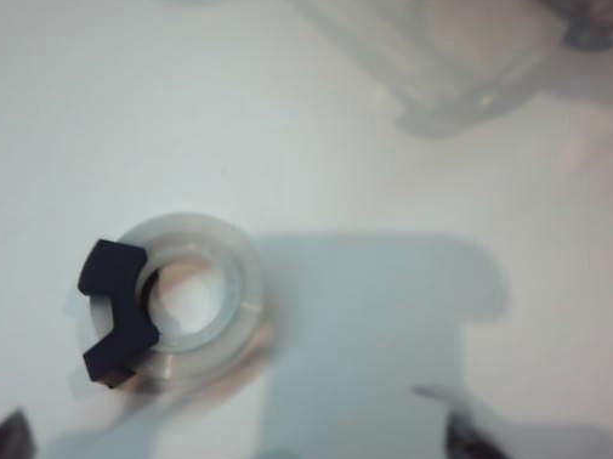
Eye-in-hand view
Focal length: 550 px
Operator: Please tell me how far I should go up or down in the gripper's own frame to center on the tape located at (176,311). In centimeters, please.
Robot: 2.9 down
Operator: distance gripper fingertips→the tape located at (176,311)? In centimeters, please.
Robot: 7.8
